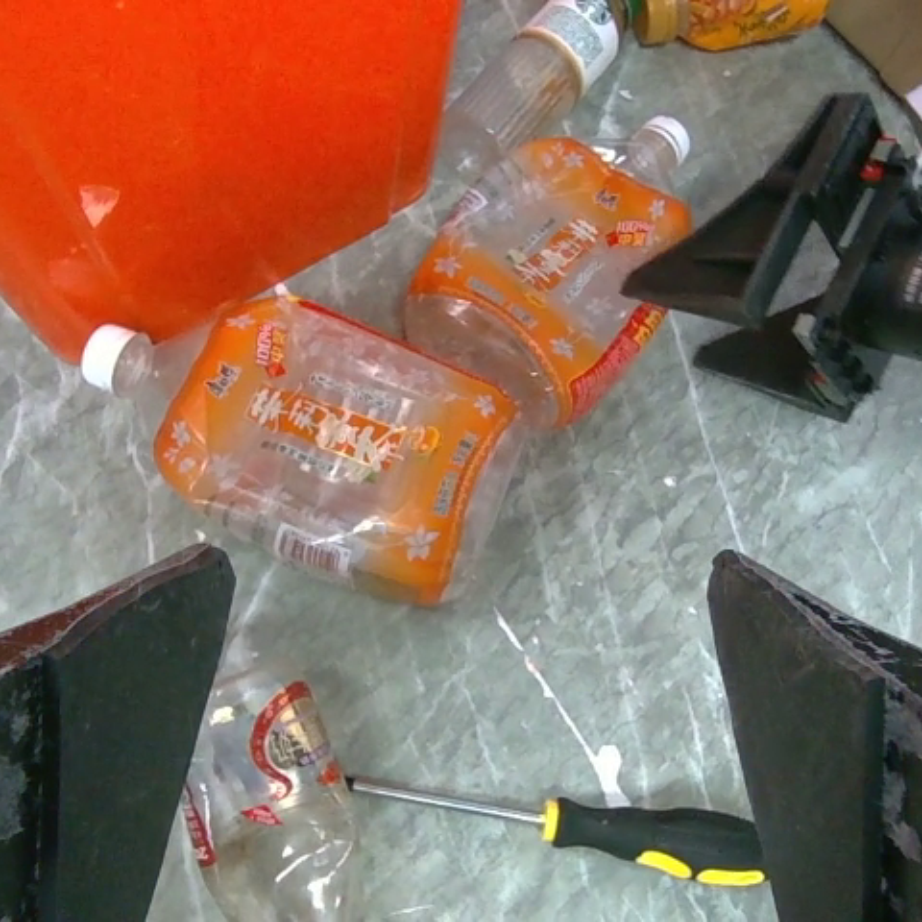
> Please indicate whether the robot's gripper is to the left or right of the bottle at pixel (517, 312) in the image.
left
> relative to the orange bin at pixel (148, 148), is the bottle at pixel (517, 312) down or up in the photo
down
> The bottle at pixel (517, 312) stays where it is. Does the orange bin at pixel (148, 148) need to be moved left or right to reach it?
right
